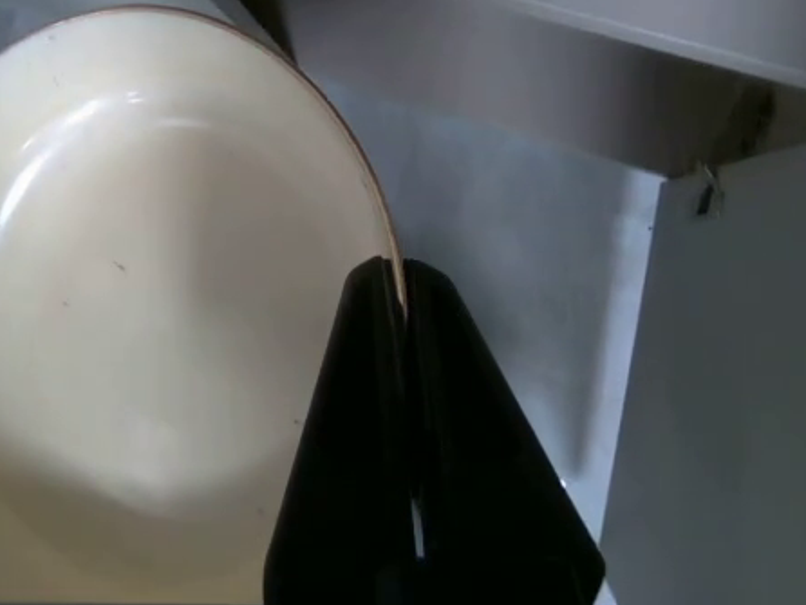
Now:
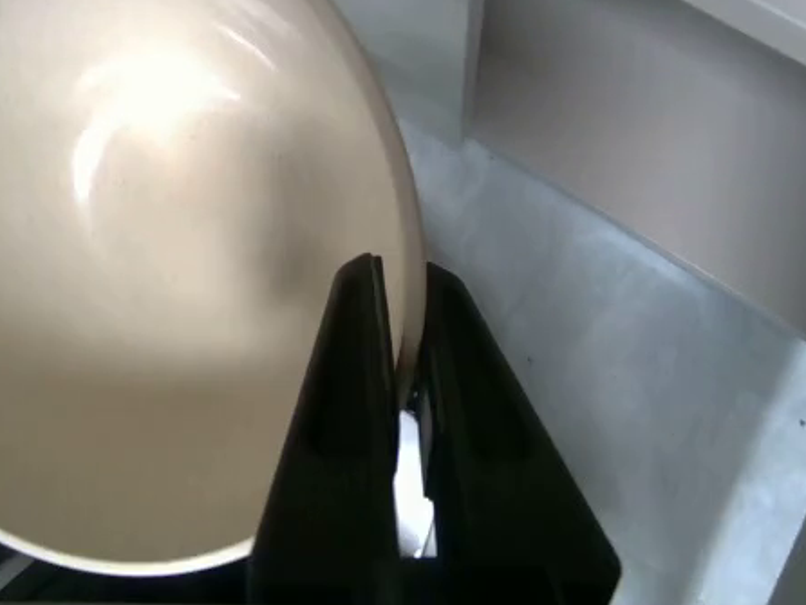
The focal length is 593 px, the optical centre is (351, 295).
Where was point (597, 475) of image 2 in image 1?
[499, 320]
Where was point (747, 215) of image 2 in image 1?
[537, 75]
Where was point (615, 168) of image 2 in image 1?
[426, 67]
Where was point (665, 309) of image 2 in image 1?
[519, 169]
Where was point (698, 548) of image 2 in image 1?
[592, 353]
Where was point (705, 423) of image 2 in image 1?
[573, 252]
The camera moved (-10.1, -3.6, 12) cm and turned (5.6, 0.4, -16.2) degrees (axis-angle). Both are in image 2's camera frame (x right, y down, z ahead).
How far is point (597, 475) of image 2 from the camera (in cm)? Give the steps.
In image 1: (499, 320)
Lens distortion: small
Without the rotation = (499, 320) rotated by (-5.6, -0.4, 16.2) degrees = (475, 418)
Disparity in x = 475 - 597 = -122 px
Pixels from centre = 475 - 351 = 124 px
Depth = (focal length * move right - pixels from centre * move ahead) / disparity = (593 * (-10.1) - 124 * 12) / (-122) = (-5989.3 - 1488) / (-122) = -7477.3 / (-122) = 61.3 cm
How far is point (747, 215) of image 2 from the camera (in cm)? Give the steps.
In image 1: (537, 75)
Lens distortion: small
Without the rotation = (537, 75) rotated by (-5.6, -0.4, 16.2) degrees = (572, 196)
Disparity in x = 572 - 747 = -175 px
Pixels from centre = 572 - 351 = 221 px
Depth = (focal length * move right - pixels from centre * move ahead) / disparity = (593 * (-10.1) - 221 * 12) / (-175) = (-5989.3 - 2652) / (-175) = -8641.3 / (-175) = 49.4 cm
